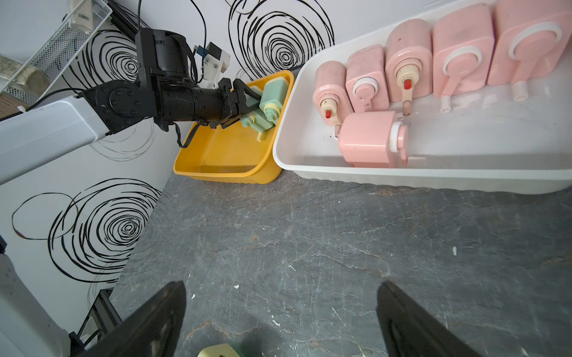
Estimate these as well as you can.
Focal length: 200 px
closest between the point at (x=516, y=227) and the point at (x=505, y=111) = The point at (x=516, y=227).
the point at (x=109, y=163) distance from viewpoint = 64 centimeters.
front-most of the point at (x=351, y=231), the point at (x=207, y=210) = The point at (x=351, y=231).
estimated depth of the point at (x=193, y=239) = 48 centimeters.
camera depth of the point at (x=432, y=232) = 24 centimeters.
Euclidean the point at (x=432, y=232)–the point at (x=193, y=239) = 47 centimeters.
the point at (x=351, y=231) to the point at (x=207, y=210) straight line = 36 centimeters.
